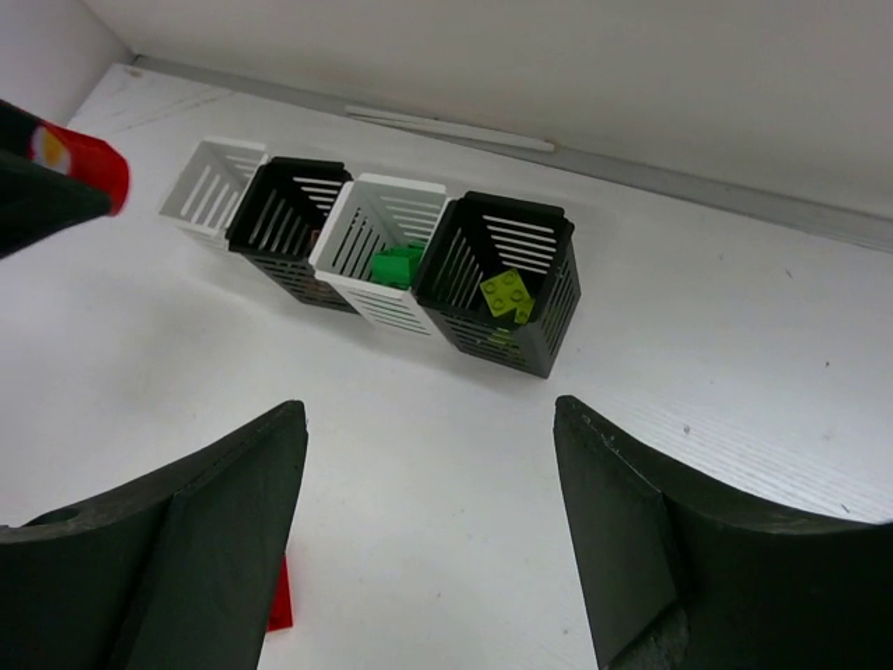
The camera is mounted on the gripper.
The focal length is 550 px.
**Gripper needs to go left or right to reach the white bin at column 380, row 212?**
left

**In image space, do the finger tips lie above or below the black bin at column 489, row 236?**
below

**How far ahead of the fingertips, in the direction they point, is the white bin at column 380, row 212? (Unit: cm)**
27.2 cm

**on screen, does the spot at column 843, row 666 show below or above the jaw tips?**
below

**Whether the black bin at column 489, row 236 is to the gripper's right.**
yes

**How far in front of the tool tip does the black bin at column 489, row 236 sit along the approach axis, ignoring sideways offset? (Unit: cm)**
23.2 cm

